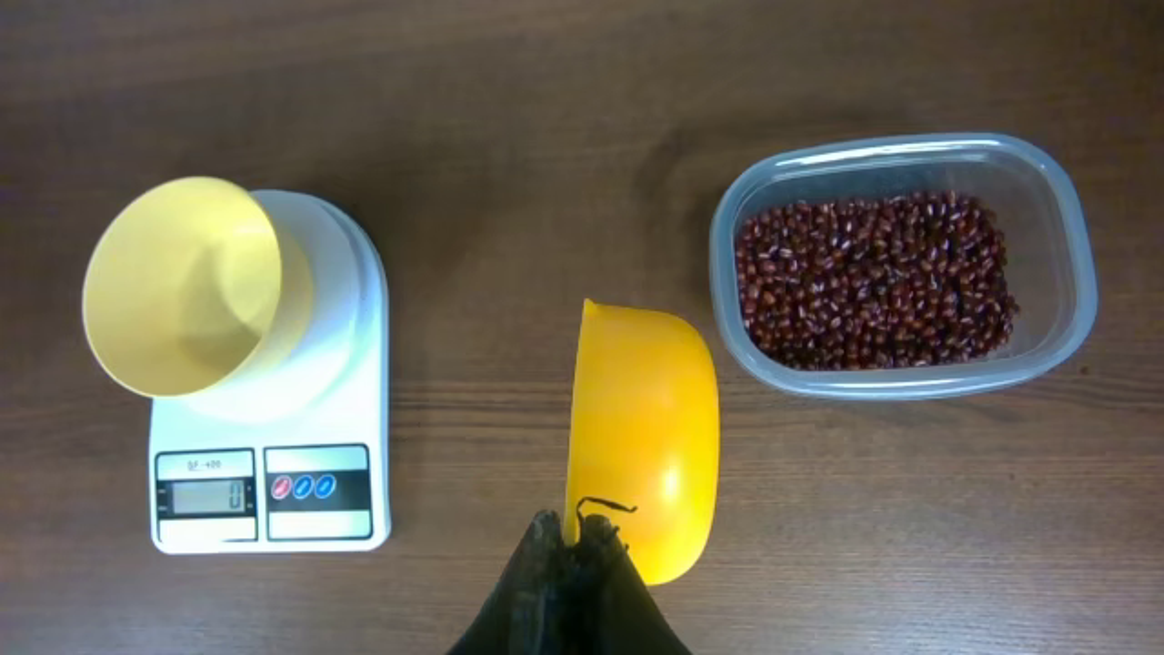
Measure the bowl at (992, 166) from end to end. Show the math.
Real size ≈ 16.4 cm
Edge pixels: (711, 284), (1090, 253)
Size in the image = √((1090 - 711)² + (284 - 253)²) = 380 px
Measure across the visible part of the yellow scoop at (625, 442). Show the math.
Real size ≈ 2.9 cm
Edge pixels: (572, 439), (717, 448)
Size in the image = √((717 - 572)² + (448 - 439)²) = 145 px
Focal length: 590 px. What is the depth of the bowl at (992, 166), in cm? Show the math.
Depth = focal length · real size / size in the image = 590 · 16.4 / 380 = 25.5 cm
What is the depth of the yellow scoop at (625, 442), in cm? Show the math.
Depth = focal length · real size / size in the image = 590 · 2.9 / 145 = 11.8 cm
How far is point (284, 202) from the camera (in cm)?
36.0
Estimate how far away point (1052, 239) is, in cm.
26.9
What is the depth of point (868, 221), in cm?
30.7
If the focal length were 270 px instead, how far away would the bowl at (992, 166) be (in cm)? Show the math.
Depth = focal length · real size / size in the image = 270 · 16.4 / 380 = 11.7 cm
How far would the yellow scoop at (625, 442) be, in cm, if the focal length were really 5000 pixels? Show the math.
Depth = focal length · real size / size in the image = 5000 · 2.9 / 145 = 100.0 cm
